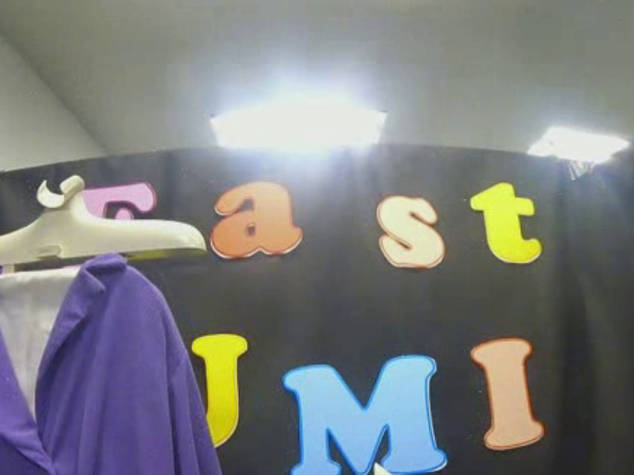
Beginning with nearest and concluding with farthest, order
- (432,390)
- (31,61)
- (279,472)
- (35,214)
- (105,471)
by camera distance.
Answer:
(105,471), (279,472), (432,390), (35,214), (31,61)

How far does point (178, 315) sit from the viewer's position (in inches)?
42.53

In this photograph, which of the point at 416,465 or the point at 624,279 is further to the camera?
the point at 624,279

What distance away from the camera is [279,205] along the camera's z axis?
123.5 centimetres

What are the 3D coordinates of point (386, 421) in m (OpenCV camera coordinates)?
(0.159, 0.466, 0.979)

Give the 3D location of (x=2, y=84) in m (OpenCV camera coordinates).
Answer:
(-1.685, -1.115, 2.125)

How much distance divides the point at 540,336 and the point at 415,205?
1.656ft

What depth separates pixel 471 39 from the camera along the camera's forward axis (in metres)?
2.49

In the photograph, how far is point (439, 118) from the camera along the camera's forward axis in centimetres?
328.6

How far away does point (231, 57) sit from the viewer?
2.73 meters

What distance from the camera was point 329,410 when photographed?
3.245 ft

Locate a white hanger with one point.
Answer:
[76,237]

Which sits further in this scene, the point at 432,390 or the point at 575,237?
the point at 575,237

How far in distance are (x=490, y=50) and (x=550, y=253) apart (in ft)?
6.44

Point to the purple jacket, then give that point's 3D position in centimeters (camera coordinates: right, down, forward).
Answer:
[73,462], at (-25.7, 25.3, 39.3)

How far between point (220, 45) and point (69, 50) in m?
0.92

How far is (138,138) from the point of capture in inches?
138.99

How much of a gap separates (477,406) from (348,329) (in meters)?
0.38

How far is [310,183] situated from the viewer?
1271 millimetres
